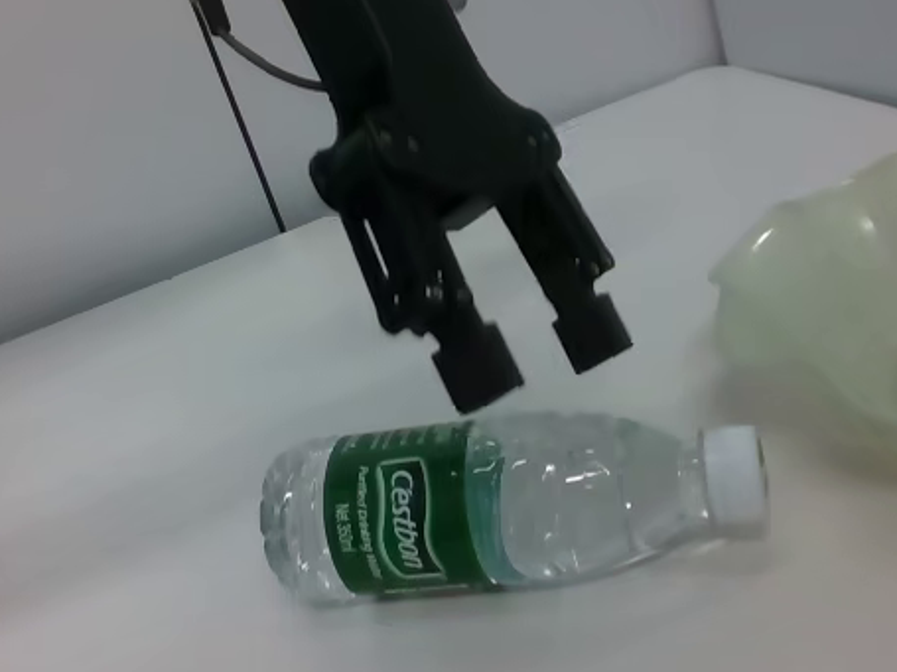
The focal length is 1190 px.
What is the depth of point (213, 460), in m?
0.59
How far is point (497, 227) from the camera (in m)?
0.76
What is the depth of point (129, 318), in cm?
80.0
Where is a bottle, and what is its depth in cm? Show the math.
Location: (501, 501)
Endpoints: (258, 524), (765, 478)
Apparent size = sqrt((765 - 258)^2 + (524 - 478)^2) = 509 px
Physical size: about 18.0 cm
Depth = focal length * physical size / apparent size = 1190 * 18.0 / 509 = 42.1 cm
